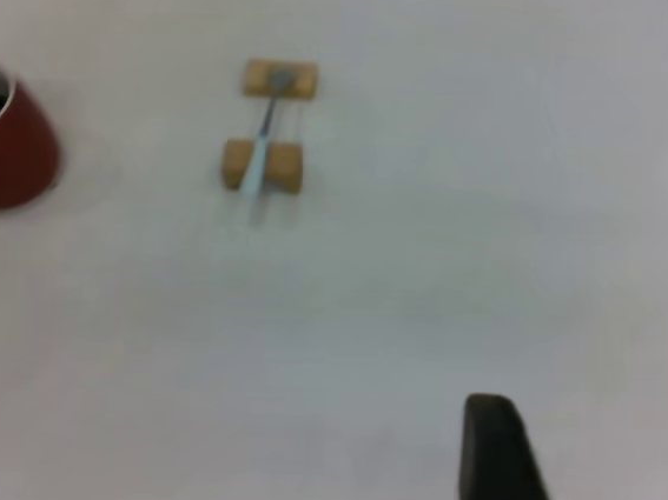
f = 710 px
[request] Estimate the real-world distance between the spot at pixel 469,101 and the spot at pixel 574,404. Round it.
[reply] roughly 27 centimeters
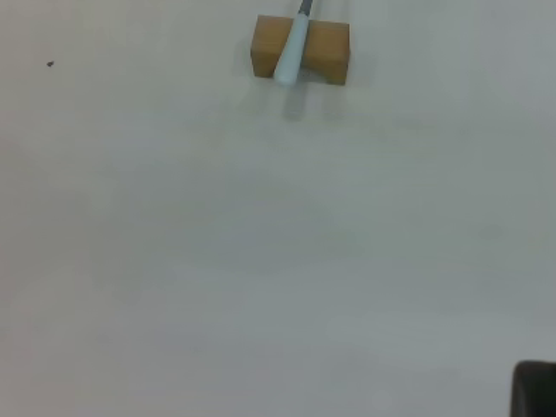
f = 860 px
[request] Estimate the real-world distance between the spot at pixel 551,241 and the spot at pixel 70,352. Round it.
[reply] roughly 28 centimeters
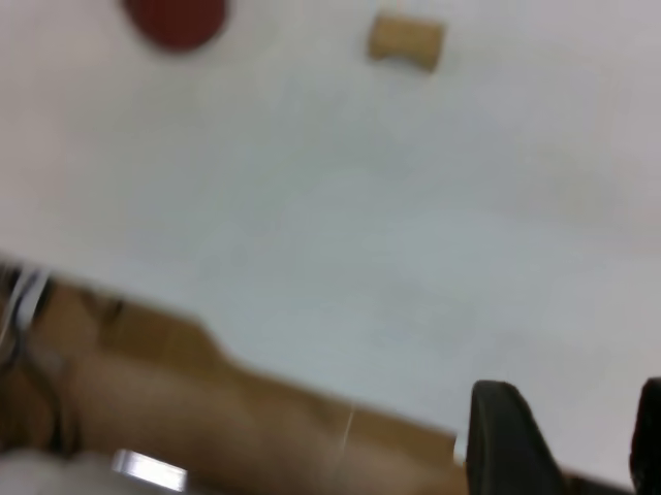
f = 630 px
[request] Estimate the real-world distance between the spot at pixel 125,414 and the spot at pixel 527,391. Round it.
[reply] roughly 97 centimeters
